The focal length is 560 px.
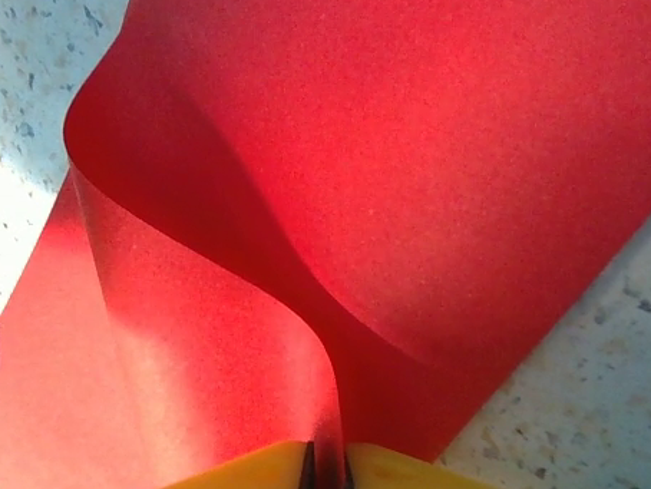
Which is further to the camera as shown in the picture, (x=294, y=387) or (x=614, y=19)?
(x=294, y=387)

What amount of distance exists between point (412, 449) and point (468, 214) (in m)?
0.039

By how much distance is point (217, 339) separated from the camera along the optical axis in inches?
4.03

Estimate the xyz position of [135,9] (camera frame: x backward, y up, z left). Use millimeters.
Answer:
(-105, 44, 36)

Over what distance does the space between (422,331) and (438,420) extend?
0.048 ft

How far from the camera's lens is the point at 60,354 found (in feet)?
0.443

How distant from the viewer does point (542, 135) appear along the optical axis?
0.238 feet

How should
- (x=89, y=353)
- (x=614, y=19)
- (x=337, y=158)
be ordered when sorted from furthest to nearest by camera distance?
(x=89, y=353)
(x=337, y=158)
(x=614, y=19)

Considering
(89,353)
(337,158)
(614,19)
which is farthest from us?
(89,353)

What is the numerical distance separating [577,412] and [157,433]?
0.080 m

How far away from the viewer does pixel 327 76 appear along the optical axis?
86 mm

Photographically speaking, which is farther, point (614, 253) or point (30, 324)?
point (30, 324)

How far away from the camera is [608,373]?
7.5 centimetres

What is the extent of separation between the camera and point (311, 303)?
0.094 m

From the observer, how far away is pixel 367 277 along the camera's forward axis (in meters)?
0.088

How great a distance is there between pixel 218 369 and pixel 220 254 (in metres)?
0.022

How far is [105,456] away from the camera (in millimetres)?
136

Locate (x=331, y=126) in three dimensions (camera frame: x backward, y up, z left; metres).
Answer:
(-0.087, 0.018, -0.001)

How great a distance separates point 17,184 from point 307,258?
3.52 inches

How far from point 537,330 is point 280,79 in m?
0.054

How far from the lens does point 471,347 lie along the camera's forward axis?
0.269 feet

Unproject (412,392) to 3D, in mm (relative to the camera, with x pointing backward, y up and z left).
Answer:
(-87, -23, -14)

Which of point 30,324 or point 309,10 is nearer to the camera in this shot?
point 309,10
